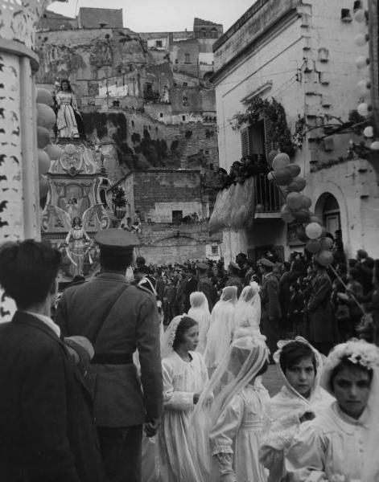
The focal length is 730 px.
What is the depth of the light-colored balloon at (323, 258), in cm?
588.7
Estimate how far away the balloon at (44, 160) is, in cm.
509.8
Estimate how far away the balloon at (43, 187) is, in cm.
533.0
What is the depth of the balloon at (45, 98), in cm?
574.6
